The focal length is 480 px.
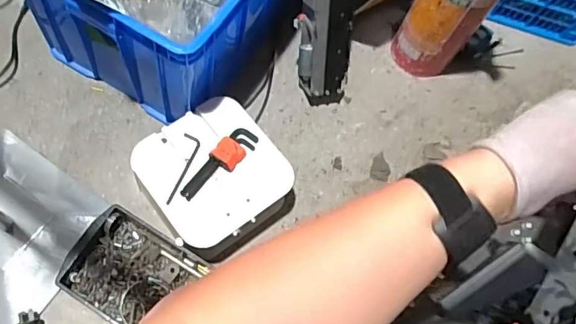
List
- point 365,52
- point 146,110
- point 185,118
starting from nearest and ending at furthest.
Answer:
point 185,118
point 146,110
point 365,52

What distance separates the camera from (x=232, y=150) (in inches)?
34.39

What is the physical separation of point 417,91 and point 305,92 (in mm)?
260

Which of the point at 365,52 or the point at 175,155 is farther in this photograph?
the point at 365,52

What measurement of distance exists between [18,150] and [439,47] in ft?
2.98

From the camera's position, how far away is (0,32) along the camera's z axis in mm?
1056

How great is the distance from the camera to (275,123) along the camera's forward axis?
1052 mm

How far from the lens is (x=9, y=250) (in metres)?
0.85

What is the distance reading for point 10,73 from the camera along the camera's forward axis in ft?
3.32

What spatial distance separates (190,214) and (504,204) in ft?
1.93

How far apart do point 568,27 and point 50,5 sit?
115.8cm

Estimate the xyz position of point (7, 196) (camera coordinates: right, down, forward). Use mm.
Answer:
(-561, 69, 894)

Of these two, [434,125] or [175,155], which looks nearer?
[175,155]

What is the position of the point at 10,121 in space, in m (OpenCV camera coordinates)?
(-0.596, -0.087, 0.959)

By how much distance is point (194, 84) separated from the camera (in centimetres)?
89.0

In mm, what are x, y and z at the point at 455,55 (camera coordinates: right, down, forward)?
(360, -236, 1125)

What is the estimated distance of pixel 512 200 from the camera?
33.9cm

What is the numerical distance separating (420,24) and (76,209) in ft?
2.60

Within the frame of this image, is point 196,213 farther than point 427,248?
Yes

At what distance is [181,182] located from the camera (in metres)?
0.85

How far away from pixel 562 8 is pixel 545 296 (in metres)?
0.86

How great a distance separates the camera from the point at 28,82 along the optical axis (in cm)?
101.0

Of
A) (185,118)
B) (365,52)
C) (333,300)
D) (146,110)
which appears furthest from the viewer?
(365,52)
